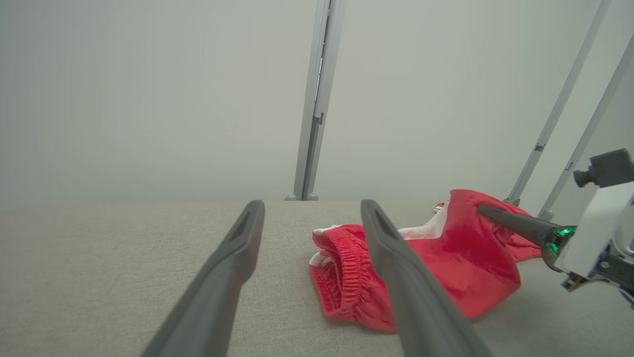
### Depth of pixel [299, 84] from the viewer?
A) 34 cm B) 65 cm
B

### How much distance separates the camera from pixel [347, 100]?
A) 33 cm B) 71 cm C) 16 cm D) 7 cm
B

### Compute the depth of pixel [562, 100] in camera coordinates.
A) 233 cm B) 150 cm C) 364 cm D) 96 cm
D

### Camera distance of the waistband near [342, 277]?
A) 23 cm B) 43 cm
A

